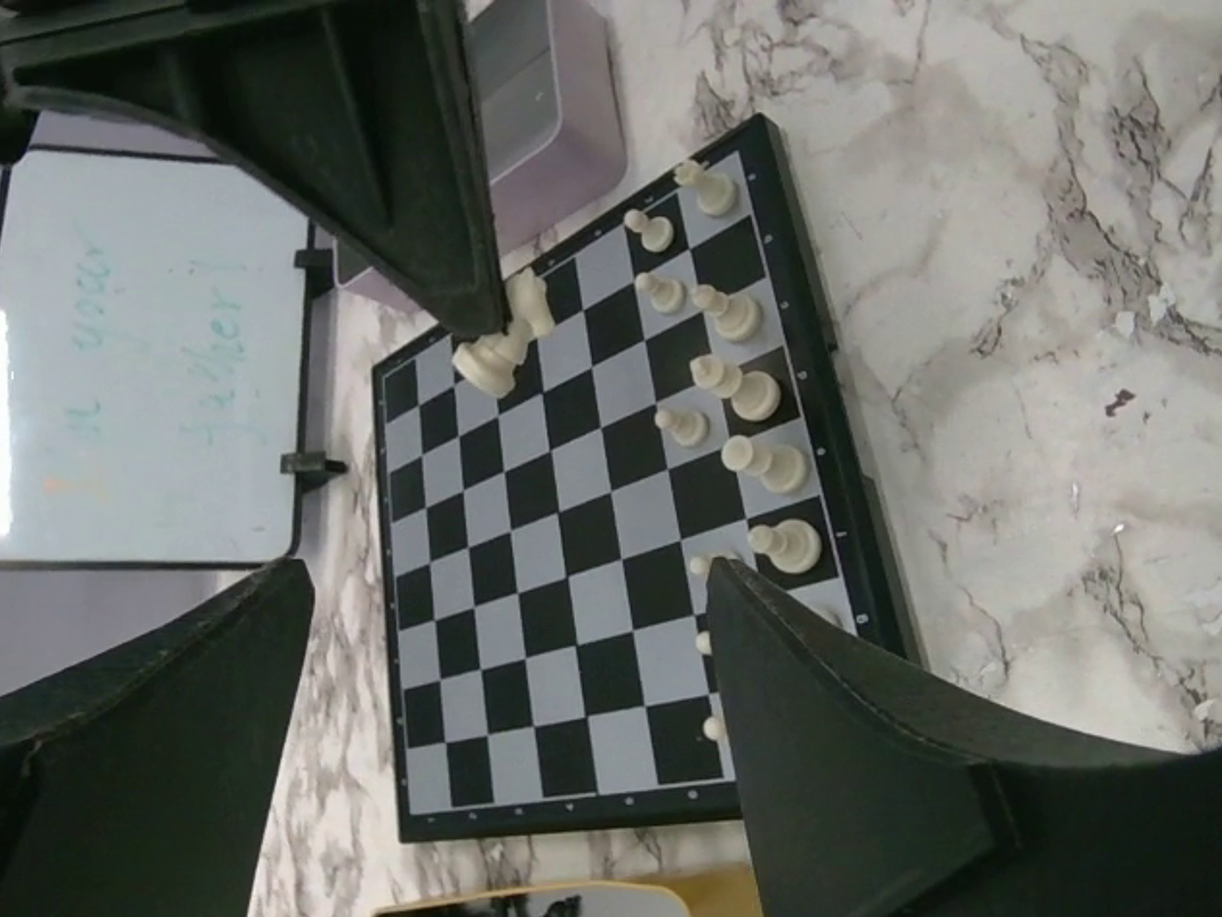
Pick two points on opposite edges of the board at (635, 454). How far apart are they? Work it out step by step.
True size ≈ 28.2 cm
Edges: (618, 204), (661, 823)
Apparent size = √((661 − 618)² + (823 − 204)²) = 620 px
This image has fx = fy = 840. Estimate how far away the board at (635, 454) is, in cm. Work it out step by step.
Depth = focal length × true size / apparent size = 840 × 28.2 / 620 = 38.2 cm
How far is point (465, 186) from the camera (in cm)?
19.8
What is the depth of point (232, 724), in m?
0.11
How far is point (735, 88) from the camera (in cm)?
39.2
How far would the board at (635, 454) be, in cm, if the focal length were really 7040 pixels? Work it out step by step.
Depth = focal length × true size / apparent size = 7040 × 28.2 / 620 = 320.2 cm
